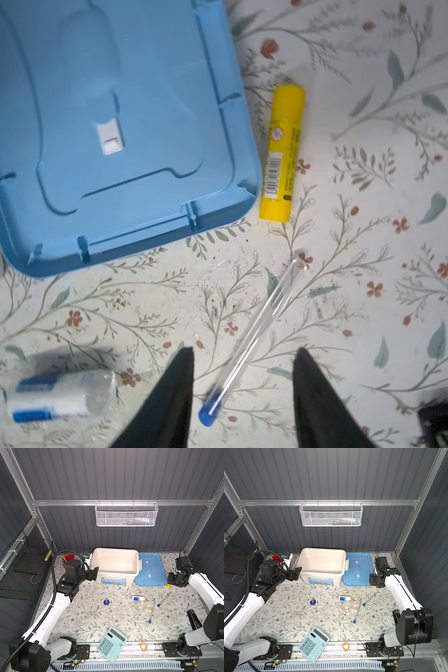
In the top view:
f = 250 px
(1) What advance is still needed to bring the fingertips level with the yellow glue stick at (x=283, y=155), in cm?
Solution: 12.8 centimeters
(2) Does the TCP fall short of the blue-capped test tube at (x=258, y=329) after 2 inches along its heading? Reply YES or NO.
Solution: YES
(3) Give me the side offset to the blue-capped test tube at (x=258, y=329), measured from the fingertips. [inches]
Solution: 0.6 inches to the right
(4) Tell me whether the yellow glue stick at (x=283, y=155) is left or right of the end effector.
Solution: Right
